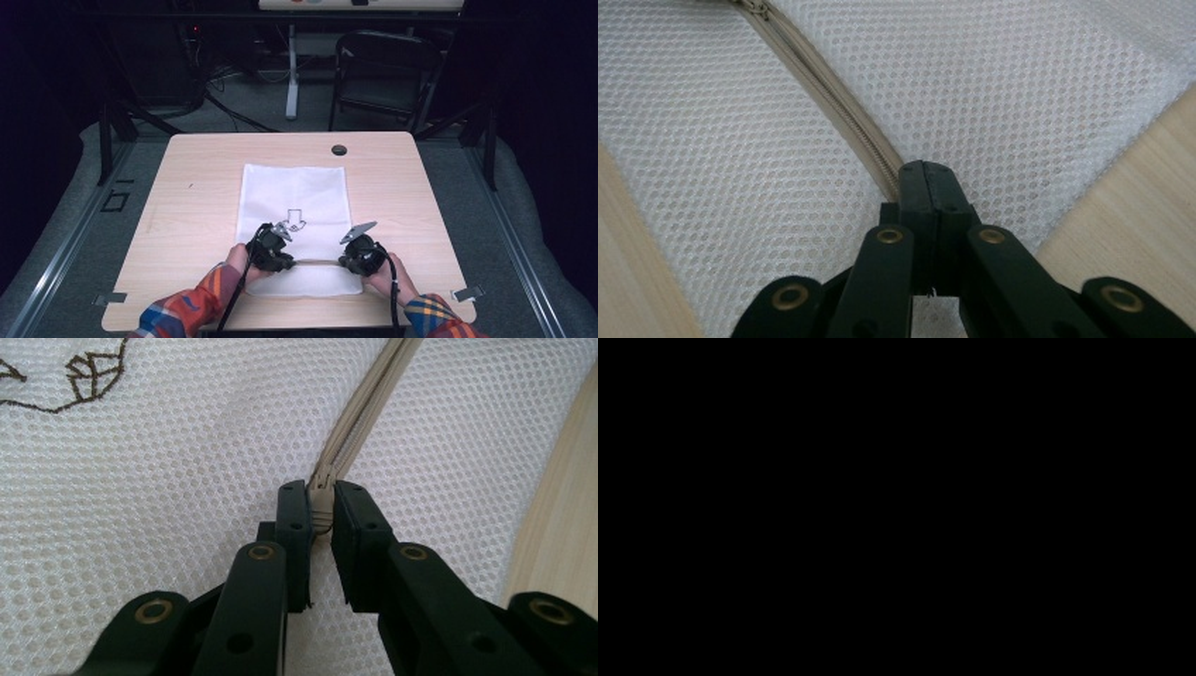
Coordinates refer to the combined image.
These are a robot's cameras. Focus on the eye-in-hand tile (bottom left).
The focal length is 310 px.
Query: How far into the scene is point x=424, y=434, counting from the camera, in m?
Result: 0.132 m.
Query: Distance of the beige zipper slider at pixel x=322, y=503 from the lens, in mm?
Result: 104 mm.
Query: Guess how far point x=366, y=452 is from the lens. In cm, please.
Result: 12.7 cm.
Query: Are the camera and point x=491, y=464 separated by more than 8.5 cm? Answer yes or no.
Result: Yes.
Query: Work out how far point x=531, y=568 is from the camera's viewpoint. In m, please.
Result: 0.131 m.
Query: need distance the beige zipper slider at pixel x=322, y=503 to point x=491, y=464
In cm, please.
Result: 8.4 cm.
